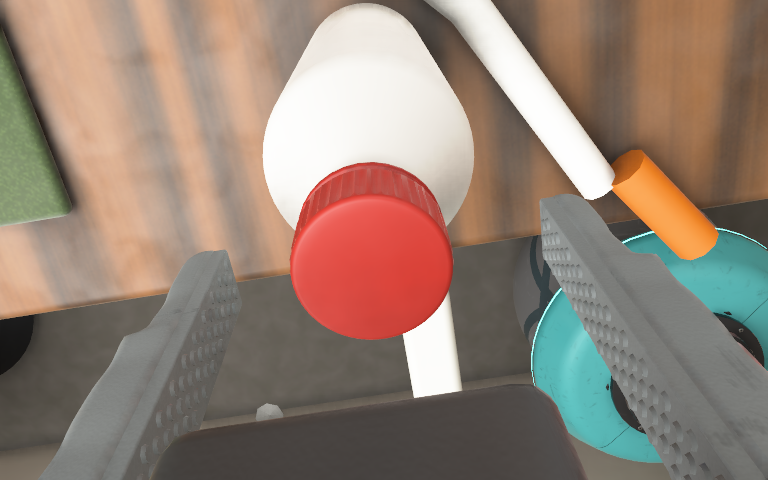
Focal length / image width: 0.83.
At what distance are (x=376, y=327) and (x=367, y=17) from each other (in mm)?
156

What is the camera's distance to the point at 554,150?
12.61 inches

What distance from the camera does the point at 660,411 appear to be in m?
0.099

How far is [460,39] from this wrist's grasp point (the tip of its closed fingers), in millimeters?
179

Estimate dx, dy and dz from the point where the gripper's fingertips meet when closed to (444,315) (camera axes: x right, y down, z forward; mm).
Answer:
(34, 40, 195)

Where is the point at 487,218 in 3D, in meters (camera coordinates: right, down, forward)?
(0.057, -0.012, 0.352)

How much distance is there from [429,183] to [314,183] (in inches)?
1.01

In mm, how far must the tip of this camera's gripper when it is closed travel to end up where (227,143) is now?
188

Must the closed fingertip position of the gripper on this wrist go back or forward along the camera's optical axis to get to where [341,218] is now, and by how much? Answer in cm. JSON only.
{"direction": "back", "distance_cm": 5.7}

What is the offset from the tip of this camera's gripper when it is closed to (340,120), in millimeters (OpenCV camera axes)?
(-11, -30, -23)

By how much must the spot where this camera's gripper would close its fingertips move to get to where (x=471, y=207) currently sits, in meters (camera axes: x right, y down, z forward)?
(0.047, -0.021, 0.180)

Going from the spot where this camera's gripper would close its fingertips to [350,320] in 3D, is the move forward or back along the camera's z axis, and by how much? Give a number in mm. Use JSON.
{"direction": "back", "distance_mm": 49}

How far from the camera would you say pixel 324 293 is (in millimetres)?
117

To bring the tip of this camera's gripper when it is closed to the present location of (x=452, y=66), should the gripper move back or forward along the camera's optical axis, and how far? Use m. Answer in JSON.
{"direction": "forward", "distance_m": 0.148}

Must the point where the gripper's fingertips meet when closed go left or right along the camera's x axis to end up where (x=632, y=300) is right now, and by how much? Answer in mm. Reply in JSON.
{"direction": "right", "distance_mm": 44}

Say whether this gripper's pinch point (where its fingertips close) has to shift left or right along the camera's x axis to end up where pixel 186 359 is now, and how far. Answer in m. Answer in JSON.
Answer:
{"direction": "left", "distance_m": 0.039}

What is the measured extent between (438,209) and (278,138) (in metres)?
0.056

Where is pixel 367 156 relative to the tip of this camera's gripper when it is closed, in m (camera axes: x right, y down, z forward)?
(-0.004, -0.021, -0.032)

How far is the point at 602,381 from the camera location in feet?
2.712

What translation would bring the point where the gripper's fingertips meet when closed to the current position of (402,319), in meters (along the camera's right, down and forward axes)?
(0.003, 0.012, -0.049)
